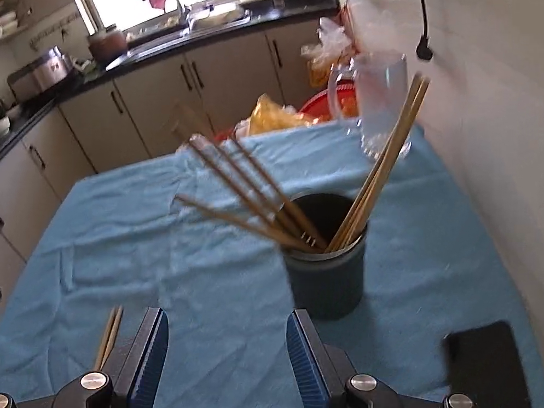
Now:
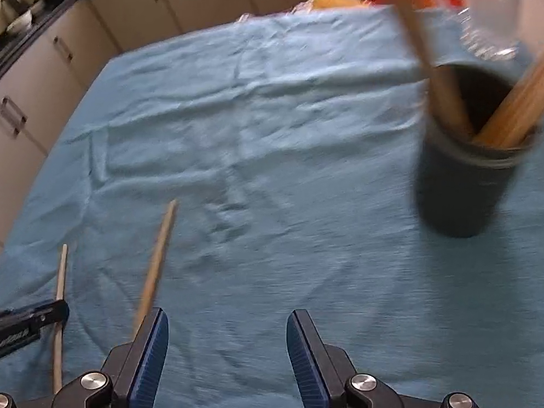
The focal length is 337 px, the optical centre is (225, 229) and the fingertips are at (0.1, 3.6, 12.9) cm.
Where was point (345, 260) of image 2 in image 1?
[238, 345]
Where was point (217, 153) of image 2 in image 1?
[154, 269]
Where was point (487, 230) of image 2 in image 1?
[355, 310]
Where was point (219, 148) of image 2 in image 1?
[156, 265]
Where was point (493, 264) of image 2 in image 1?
[362, 336]
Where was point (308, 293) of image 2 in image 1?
[211, 369]
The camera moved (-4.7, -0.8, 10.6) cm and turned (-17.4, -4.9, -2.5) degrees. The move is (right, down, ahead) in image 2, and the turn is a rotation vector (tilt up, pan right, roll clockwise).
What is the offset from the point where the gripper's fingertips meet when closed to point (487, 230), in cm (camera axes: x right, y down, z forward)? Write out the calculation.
In image 1: (355, 310)
Lens distortion: too large to triangulate
Depth by eye ≈ 19.8 cm
Right of the camera ≈ 19.9 cm
Down from the camera ≈ 0.0 cm
Offset = (right, down, depth) − fingertips = (19.9, 0.0, 19.8) − (0.1, 3.6, 12.9) = (19.8, -3.6, 6.9) cm
Would the fingertips close on that exact spot? no
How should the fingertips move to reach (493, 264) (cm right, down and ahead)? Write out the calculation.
In image 1: (362, 336)
Lens distortion: too large to triangulate
Depth by eye ≈ 18.5 cm
Right of the camera ≈ 19.4 cm
Down from the camera ≈ 2.5 cm
Offset = (right, down, depth) − fingertips = (19.4, 2.5, 18.5) − (0.1, 3.6, 12.9) = (19.3, -1.1, 5.6) cm
Would the fingertips close on that exact spot? no
